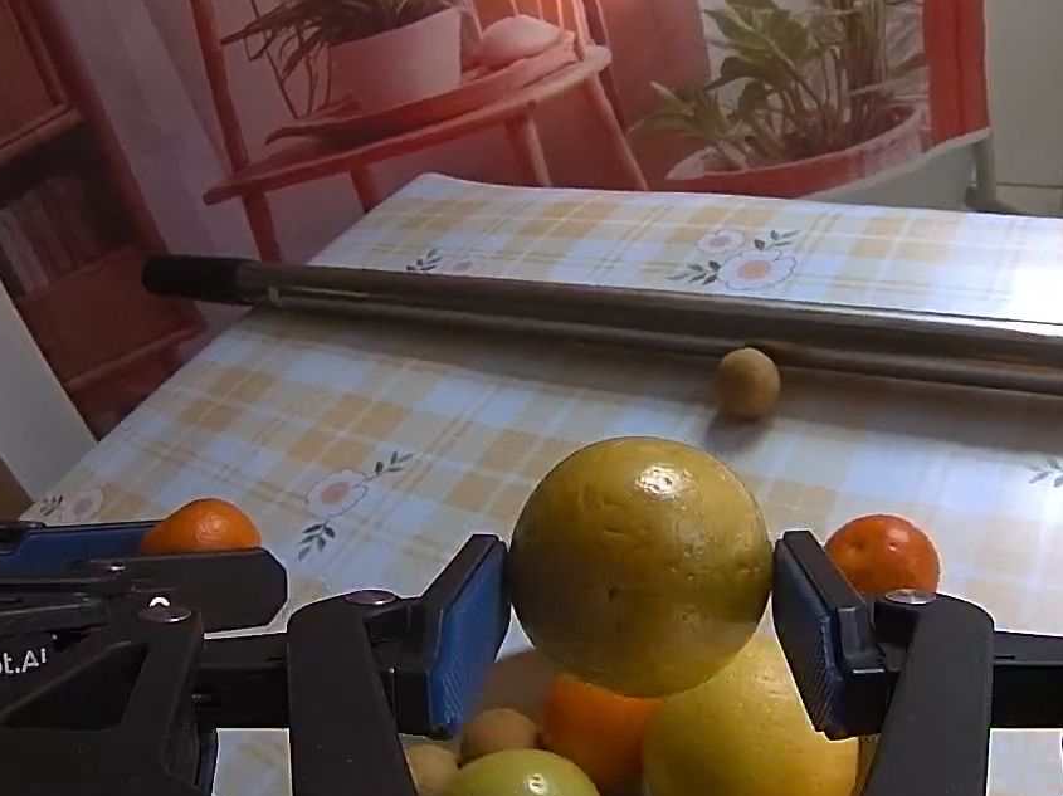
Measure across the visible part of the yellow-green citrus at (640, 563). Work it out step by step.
Actual size ≈ 4.1 cm
Edge pixels: (640, 436), (640, 697)
Apparent size = 697 − 436 = 261 px
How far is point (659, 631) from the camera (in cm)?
13.4
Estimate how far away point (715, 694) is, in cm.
21.3
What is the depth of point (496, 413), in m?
0.42
